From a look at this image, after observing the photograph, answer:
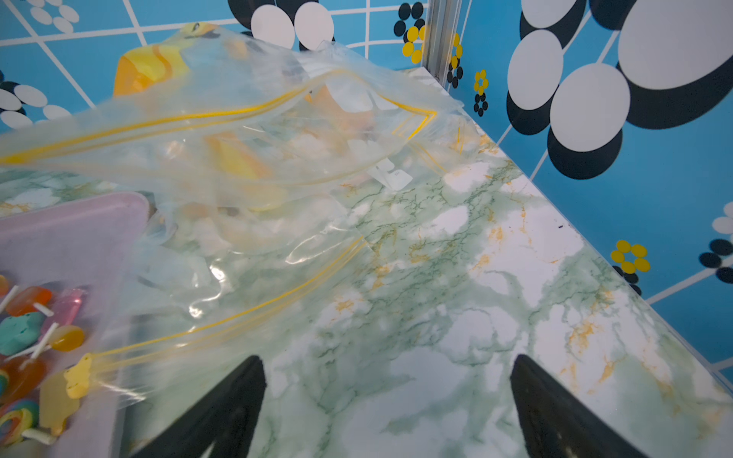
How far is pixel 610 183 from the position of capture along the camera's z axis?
0.845 feet

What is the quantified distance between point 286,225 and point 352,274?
0.077m

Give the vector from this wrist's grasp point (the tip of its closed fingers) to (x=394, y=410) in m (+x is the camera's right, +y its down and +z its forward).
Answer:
(0.008, 0.057, 0.062)

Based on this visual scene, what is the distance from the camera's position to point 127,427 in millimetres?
147

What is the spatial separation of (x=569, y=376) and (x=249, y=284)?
23.7 cm

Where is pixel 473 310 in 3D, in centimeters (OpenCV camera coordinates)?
(7.1, 6.1, 19.6)

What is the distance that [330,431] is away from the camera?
0.151 meters

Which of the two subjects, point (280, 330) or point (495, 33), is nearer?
point (280, 330)

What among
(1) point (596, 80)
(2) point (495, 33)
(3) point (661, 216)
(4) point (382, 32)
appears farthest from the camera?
(4) point (382, 32)

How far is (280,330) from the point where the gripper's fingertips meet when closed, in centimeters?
11.4

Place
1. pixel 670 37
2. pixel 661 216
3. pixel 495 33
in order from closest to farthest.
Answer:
1. pixel 670 37
2. pixel 661 216
3. pixel 495 33

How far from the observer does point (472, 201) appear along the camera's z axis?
10.17 inches

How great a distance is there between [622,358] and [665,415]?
3.3cm

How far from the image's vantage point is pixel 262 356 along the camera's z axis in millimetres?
172

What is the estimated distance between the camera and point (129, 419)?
5.88 inches

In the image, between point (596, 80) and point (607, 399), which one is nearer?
point (607, 399)

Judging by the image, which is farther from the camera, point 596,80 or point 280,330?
point 596,80

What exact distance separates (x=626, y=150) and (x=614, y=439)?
27.2cm

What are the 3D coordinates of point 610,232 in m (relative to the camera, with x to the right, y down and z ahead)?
(0.241, 0.008, 0.269)

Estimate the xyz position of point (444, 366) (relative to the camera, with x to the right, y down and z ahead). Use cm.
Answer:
(4.3, 9.0, 17.3)

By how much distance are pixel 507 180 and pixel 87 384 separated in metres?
0.358

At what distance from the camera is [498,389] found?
0.544 feet

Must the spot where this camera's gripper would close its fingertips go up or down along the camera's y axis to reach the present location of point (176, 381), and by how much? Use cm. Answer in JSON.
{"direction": "down", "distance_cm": 4.2}

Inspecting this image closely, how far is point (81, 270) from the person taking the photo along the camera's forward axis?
20.0cm

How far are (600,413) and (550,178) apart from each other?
0.235m

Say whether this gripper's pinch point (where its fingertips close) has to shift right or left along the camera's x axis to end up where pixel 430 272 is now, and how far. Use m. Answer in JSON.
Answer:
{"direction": "right", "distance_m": 0.041}

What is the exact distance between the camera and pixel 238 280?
0.658 feet
